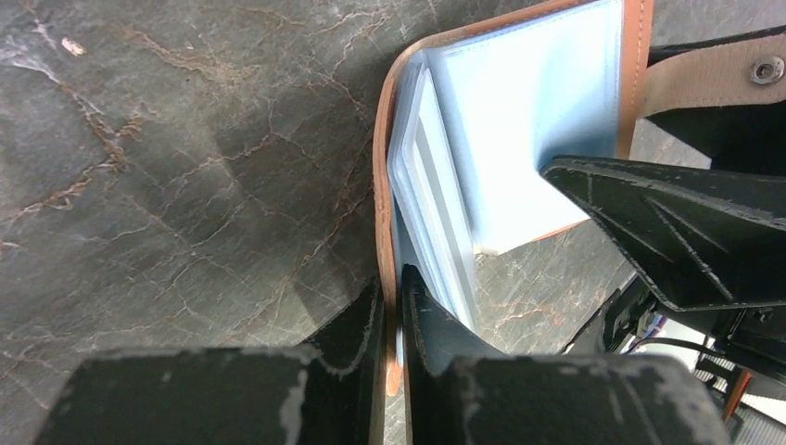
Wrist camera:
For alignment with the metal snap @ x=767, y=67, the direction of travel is right.
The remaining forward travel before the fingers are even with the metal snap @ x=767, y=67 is 2 inches.
